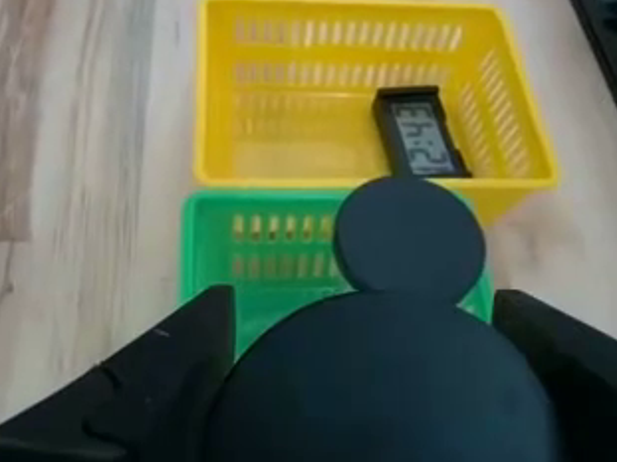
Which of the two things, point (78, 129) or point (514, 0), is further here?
point (514, 0)

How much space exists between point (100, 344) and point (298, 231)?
96 millimetres

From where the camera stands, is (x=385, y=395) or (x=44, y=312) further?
(x=44, y=312)

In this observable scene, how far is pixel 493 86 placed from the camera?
1.051ft

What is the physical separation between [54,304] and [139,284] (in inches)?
1.43

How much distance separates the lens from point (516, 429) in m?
0.073

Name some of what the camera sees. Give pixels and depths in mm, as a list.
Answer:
- yellow tray (354, 64): 339 mm
- black rectangle (419, 129): 333 mm

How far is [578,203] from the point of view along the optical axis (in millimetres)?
337

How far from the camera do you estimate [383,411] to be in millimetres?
73

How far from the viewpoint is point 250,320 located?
28.4 centimetres

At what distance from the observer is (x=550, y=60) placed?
1.286ft

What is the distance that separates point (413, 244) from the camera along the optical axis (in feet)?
0.632

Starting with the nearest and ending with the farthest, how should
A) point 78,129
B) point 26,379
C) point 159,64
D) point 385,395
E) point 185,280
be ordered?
point 385,395, point 185,280, point 26,379, point 78,129, point 159,64

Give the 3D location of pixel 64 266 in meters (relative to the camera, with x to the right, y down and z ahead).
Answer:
(-0.109, 0.016, 0.287)

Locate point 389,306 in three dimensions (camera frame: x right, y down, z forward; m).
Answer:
(0.010, 0.009, 0.081)

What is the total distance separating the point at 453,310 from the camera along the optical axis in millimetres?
82

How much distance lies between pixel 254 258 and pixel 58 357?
0.295ft
